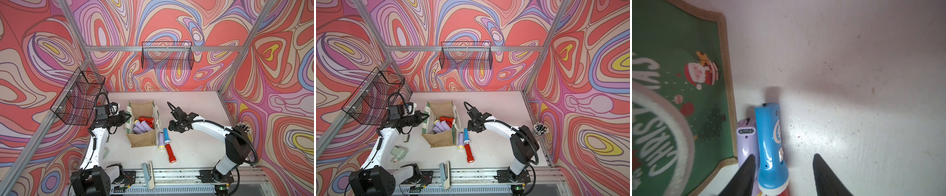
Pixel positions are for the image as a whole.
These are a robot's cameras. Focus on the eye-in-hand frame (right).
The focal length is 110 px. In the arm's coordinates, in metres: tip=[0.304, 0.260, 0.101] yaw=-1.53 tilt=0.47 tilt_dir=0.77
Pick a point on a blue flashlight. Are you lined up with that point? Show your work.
Blue flashlight: at (770, 149)
Spot straight below the gripper: (801, 126)
Error right in the picture ≈ -0.037 m
Error up in the picture ≈ -0.024 m
Picture right, in the arm's axes = (cos(yaw), sin(yaw)) = (cos(-1.53), sin(-1.53)) = (0.041, -0.999)
Picture up, in the arm's axes = (-sin(yaw), cos(yaw)) = (0.999, 0.041)
Move = error right × picture right + error up × picture up = -0.037 × (0.041, -0.999) + (-0.024) × (0.999, 0.041) = (-0.025, 0.036) m
New position = tip + move = (0.304, 0.260) + (-0.025, 0.036) = (0.279, 0.296) m
Distance to move = √((-0.025)² + 0.036²) = 0.044 m
Lined up (within 0.02 m)? 0.044 ≥ 0.02, so no
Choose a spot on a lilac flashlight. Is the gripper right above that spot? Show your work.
Lilac flashlight: at (746, 144)
Spot straight below the gripper: (801, 126)
Error right in the picture ≈ -0.078 m
Error up in the picture ≈ -0.025 m
Picture right, in the arm's axes = (cos(yaw), sin(yaw)) = (cos(-1.53), sin(-1.53)) = (0.041, -0.999)
Picture up, in the arm's axes = (-sin(yaw), cos(yaw)) = (0.999, 0.041)
Move = error right × picture right + error up × picture up = -0.078 × (0.041, -0.999) + (-0.025) × (0.999, 0.041) = (-0.028, 0.077) m
New position = tip + move = (0.304, 0.260) + (-0.028, 0.077) = (0.276, 0.337) m
Distance to move = √((-0.028)² + 0.077²) = 0.082 m
Lined up (within 0.02 m)? 0.082 ≥ 0.02, so no
